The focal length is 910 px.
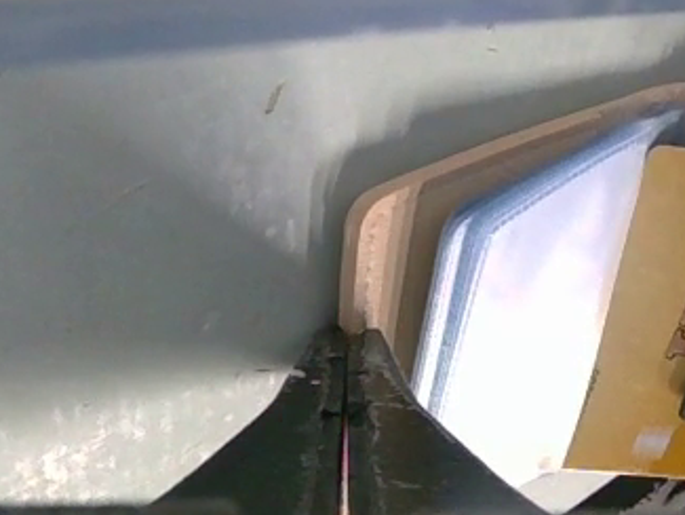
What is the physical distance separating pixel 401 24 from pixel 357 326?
0.05 meters

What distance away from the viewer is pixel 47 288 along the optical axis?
11.0 cm

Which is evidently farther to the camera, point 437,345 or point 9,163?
point 437,345

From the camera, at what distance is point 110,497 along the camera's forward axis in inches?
5.37

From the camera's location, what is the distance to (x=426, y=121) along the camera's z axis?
0.460ft

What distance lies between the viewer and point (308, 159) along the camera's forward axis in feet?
0.42

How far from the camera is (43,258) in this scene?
0.354 ft

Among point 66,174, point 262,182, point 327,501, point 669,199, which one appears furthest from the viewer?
point 669,199

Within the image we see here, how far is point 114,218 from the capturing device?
0.367ft

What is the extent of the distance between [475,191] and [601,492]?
161 millimetres

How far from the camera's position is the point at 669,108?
0.18m

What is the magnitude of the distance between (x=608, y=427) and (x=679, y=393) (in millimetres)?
18

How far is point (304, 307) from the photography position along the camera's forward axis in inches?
5.63

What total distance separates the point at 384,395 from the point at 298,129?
0.04 metres

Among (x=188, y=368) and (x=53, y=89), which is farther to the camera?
(x=188, y=368)

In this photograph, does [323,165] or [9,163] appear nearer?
[9,163]

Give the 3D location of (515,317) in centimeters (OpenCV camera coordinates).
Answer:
(3.3, 1.1, 17.1)

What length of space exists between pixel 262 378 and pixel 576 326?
76mm

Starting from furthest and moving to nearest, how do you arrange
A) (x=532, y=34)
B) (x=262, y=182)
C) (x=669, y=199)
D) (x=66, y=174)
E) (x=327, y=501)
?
(x=669, y=199) > (x=532, y=34) > (x=262, y=182) > (x=66, y=174) > (x=327, y=501)

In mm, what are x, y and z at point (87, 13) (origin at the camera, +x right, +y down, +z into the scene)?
(-27, -26, 96)

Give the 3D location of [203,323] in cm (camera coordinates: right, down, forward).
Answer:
(-2.0, 0.9, 13.1)

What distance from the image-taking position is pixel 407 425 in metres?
0.10
